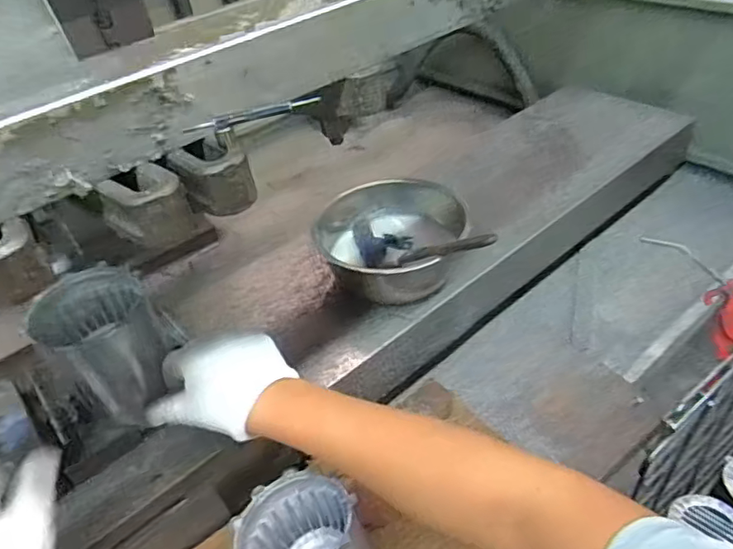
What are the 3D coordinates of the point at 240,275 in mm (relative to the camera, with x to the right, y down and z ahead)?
(-171, 1, 756)

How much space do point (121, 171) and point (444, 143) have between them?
101.8 centimetres

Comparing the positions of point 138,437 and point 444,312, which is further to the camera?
point 444,312

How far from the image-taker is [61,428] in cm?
49.7

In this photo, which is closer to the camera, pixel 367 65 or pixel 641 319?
pixel 367 65

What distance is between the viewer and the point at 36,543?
30.4cm

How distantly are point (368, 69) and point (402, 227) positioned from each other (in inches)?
15.97

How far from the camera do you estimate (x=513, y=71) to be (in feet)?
3.826

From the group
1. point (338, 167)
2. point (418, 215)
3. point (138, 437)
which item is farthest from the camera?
point (338, 167)

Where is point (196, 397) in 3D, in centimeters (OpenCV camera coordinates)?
(-13.9, 10.1, 45.5)

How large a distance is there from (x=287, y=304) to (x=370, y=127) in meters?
0.697

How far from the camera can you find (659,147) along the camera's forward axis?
31.23 inches

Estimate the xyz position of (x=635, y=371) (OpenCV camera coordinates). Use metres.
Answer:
(0.334, 0.120, 0.675)

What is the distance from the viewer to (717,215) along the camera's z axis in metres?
0.852

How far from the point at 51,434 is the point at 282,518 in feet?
0.714

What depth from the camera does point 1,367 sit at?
0.606 m

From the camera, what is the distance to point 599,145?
90.5 centimetres

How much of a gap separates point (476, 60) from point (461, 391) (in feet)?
2.849

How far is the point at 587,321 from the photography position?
30.64 inches

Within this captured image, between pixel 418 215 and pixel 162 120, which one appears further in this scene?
pixel 418 215

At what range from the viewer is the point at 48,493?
332 millimetres

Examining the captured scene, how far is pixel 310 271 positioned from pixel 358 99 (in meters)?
0.417

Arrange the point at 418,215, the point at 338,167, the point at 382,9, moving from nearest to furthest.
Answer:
the point at 382,9
the point at 418,215
the point at 338,167
